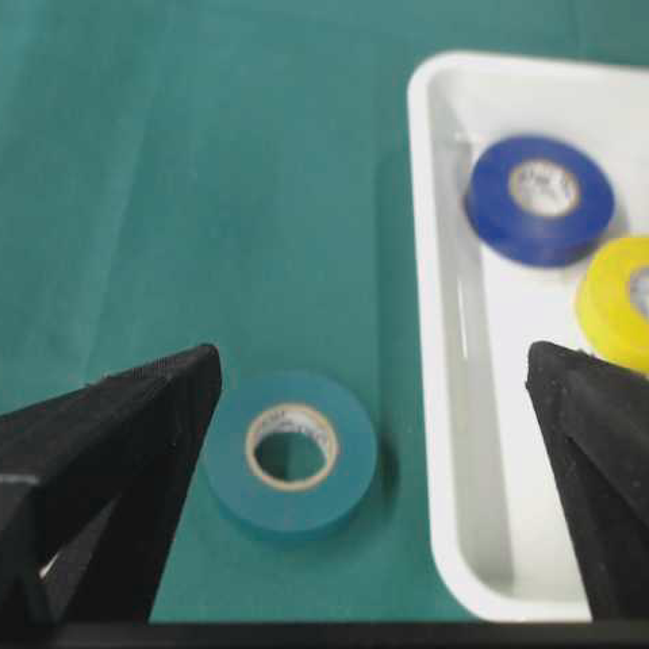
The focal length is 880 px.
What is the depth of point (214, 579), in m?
0.340
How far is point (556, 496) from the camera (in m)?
0.375
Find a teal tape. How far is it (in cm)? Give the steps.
Location: (285, 402)
Edge pixels: (251, 529), (326, 379)
Size in the image = sqrt((326 - 251)^2 + (529 - 379)^2) = 168 px
Real size ≈ 7.1 cm
Distance = focal length * real size / size in the image = 880 * 7.1 / 168 = 37.2 cm
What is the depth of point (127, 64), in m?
0.472
